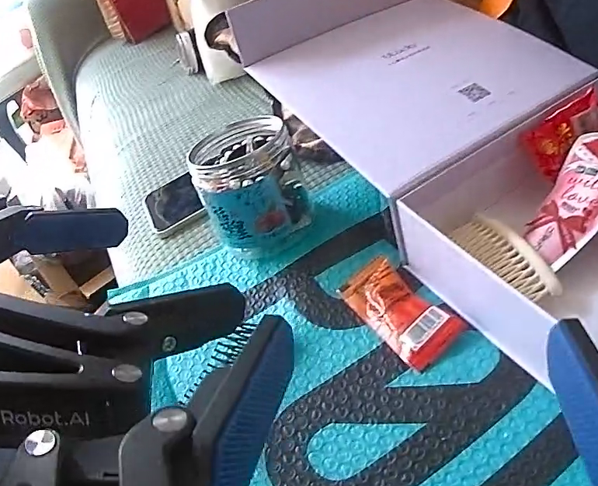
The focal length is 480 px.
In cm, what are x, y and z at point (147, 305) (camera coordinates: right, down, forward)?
(-4.7, 1.9, 14.1)

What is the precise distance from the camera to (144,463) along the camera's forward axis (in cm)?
7.2

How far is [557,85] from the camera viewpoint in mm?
312

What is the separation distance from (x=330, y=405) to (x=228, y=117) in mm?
382

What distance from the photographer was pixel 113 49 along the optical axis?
903mm

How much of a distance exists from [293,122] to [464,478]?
0.365 metres

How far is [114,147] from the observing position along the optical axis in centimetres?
59.0

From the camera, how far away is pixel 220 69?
0.601m

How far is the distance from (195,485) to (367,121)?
290 mm

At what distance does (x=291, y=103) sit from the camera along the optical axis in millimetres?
360

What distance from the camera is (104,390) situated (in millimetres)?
100

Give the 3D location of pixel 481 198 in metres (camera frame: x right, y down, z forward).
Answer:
(0.127, -0.030, 0.314)

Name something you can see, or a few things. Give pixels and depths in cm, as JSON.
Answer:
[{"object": "teal jar", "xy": [252, 189], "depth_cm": 32.2}, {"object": "red packet", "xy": [558, 130], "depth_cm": 29.9}, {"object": "orange-red sachet", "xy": [403, 317], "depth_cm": 27.7}, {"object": "cream comb", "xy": [508, 254], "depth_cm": 27.5}, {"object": "pink pouch", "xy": [586, 195], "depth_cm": 25.9}, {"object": "open white box", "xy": [468, 273], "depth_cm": 24.0}]

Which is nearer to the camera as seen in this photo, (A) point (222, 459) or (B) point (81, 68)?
(A) point (222, 459)

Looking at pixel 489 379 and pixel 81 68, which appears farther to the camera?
pixel 81 68

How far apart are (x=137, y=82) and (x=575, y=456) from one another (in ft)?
2.482

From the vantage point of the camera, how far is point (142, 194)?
0.482 metres

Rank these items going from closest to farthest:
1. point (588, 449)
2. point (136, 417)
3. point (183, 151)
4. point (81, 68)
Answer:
point (588, 449) < point (136, 417) < point (183, 151) < point (81, 68)
